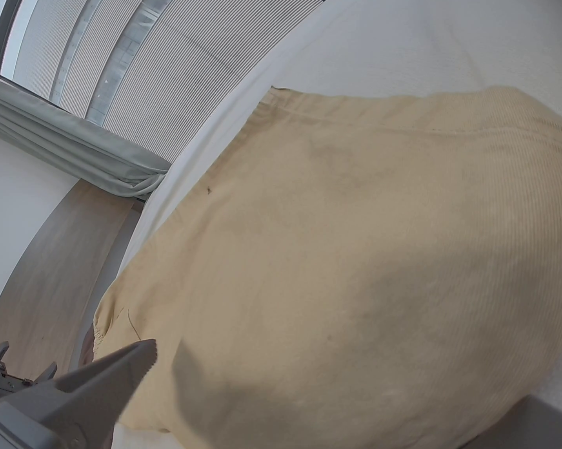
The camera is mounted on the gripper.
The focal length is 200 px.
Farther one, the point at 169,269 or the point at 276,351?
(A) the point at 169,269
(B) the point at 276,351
(A)

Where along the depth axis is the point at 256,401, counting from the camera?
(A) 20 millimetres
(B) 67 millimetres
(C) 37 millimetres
(B)

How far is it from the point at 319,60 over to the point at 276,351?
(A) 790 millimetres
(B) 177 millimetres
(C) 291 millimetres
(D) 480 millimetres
(C)

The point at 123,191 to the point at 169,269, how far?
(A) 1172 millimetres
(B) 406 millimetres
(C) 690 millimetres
(A)

